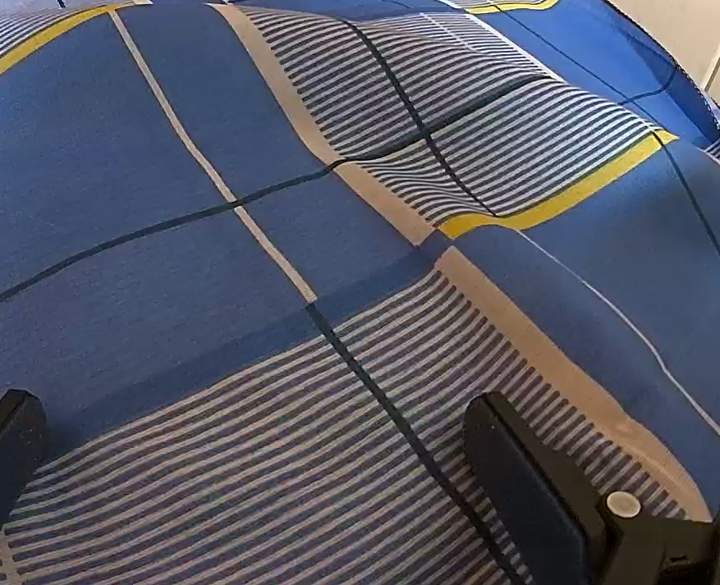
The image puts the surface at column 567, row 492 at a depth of 3.0 in.
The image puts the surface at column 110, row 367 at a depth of 4.4 in.
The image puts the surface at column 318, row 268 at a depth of 5.5 in.
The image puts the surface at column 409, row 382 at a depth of 4.8 in.
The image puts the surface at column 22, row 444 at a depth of 3.3 in.
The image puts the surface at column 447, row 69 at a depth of 7.0 in.
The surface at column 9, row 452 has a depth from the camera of 3.0 in.
